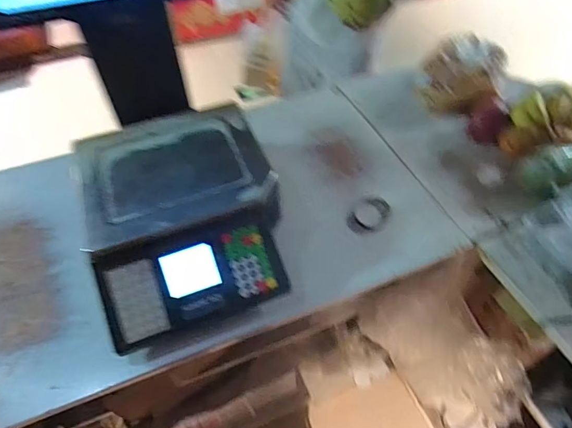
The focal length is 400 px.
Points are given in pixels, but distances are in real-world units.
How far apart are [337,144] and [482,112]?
14.18 inches

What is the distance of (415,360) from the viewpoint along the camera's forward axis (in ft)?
3.393

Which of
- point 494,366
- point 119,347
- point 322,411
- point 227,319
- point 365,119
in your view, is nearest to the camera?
point 119,347

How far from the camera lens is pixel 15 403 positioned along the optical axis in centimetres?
64.4

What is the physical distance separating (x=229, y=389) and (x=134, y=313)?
572mm

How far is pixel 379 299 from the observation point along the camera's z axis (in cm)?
98.9

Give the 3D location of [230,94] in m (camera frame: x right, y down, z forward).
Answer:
(-0.338, -0.731, 2.444)

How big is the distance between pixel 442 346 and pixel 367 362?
416mm

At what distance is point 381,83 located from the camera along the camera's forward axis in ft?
4.146

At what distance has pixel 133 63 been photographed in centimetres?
77.6

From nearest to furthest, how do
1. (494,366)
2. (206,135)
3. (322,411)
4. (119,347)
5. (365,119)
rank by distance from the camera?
(119,347)
(206,135)
(494,366)
(365,119)
(322,411)

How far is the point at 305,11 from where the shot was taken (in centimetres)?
137.2

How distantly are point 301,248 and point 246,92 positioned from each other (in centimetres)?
181.4

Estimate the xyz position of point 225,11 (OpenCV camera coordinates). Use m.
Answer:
(-0.353, -1.183, 2.337)

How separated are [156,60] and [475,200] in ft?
2.464

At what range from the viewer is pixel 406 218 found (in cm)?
87.6

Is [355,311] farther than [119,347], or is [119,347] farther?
[355,311]

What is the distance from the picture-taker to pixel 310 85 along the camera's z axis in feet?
5.094

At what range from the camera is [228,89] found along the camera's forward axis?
243.1 centimetres

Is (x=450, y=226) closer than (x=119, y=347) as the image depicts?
No

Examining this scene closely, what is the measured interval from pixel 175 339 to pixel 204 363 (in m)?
0.328

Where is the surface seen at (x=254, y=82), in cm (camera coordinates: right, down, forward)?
(-14.3, -58.8, 179.6)

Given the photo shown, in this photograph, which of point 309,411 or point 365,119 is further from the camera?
point 309,411
